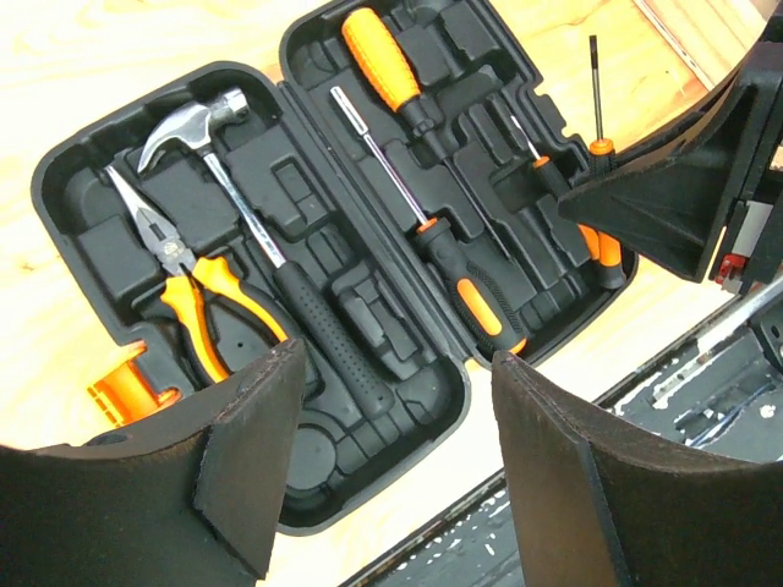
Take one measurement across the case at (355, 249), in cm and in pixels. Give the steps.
Physical span ≈ 24.3 cm
Edges: (233, 63), (463, 415)
Apparent span = √((463 − 233)² + (415 − 63)²) = 420 px
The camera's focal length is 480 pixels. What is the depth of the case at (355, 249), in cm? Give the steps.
Depth = focal length × physical span / apparent span = 480 × 24.3 / 420 = 27.8 cm
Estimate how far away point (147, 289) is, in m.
0.262
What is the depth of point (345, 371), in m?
0.281
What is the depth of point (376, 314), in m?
0.292
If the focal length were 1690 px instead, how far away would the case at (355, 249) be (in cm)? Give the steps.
Depth = focal length × physical span / apparent span = 1690 × 24.3 / 420 = 97.8 cm
